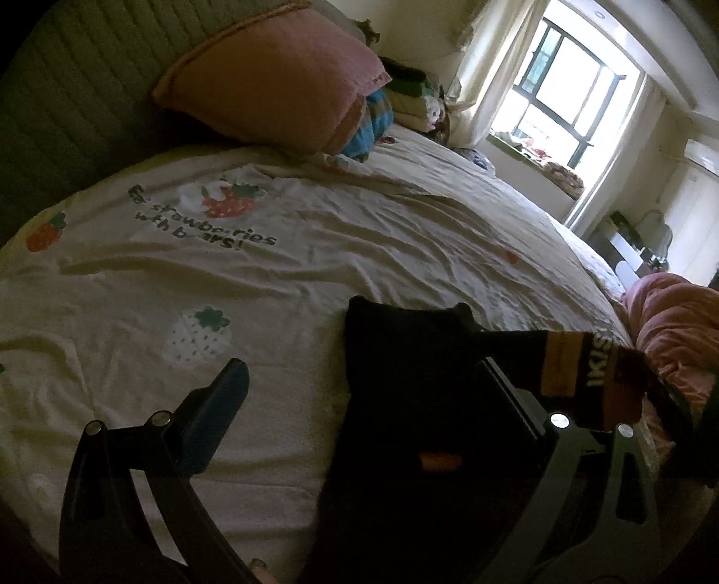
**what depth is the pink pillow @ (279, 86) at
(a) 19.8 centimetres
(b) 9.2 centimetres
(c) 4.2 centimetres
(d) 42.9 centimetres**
d

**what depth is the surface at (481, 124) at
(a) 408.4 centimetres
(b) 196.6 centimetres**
b

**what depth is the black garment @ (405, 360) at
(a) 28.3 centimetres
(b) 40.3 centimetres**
a

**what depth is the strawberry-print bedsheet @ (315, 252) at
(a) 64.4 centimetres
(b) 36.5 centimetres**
b

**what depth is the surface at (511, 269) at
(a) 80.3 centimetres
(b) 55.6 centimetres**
b

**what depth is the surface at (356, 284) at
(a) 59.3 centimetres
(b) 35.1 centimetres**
b

